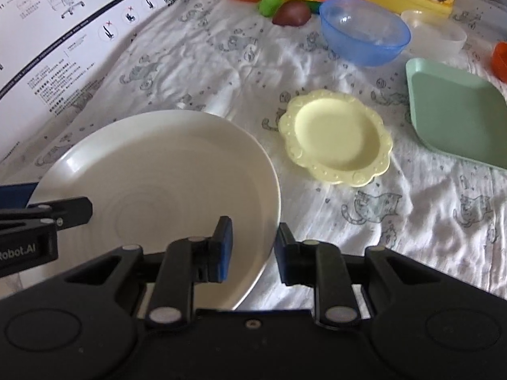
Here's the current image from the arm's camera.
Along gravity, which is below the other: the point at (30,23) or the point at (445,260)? It's the point at (445,260).
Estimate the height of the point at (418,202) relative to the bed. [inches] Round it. It's 0 in up.
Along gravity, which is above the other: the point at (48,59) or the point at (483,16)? The point at (48,59) is higher.
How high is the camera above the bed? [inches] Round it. The camera is at 8 in.
